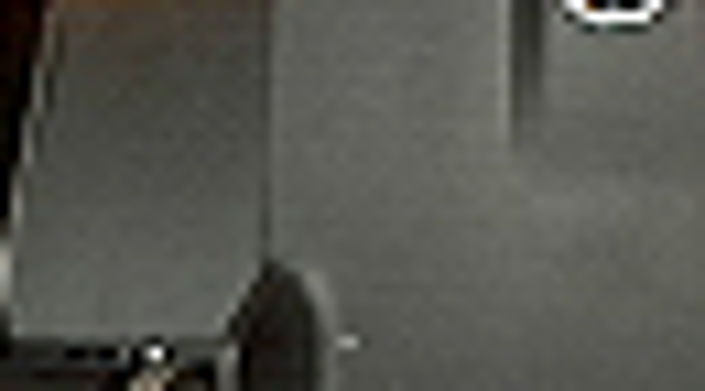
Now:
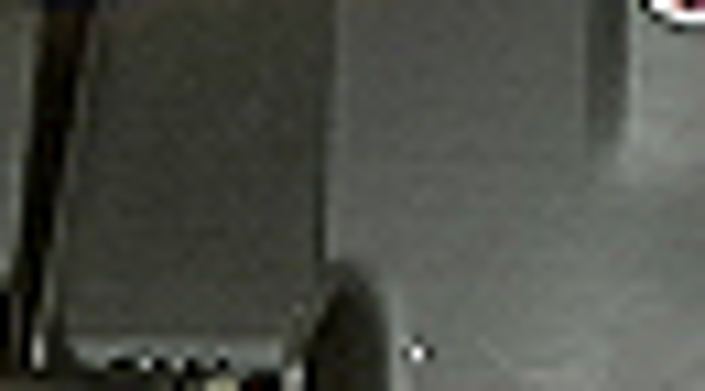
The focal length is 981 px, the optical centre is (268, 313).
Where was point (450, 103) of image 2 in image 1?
[381, 102]
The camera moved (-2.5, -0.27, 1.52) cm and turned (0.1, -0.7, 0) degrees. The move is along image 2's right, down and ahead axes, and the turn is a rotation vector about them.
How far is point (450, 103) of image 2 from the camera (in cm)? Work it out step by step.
In image 1: (381, 102)
Lens distortion: small
Without the rotation = (381, 102) rotated by (-0.1, 0.7, 0) degrees = (393, 103)
Shift in x = 393 - 450 = -57 px
Pixels from centre = 393 - 268 = 125 px
Depth = (focal length * move right - pixels from centre * move ahead) / shift = (981 * (-2.5) - 125 * 1.52) / (-57) = (-2452.5 - 190) / (-57) = -2642.5 / (-57) = 46.4 cm
